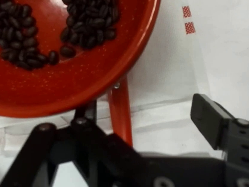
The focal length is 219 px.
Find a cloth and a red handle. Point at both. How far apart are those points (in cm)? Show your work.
Cloth: pixel (162, 73), depth ≈ 19.0 cm
Red handle: pixel (120, 109), depth ≈ 17.6 cm
Gap across the image ≈ 4.8 cm
Depth gap = 19.0 − 17.6 = 1.4 cm
Total distance = √(gap across the image² + depth gap²) = √(4.8² + 1.4²) = 5.0 cm
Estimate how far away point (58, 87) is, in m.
0.17
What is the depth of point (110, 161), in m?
0.09
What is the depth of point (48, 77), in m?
0.18
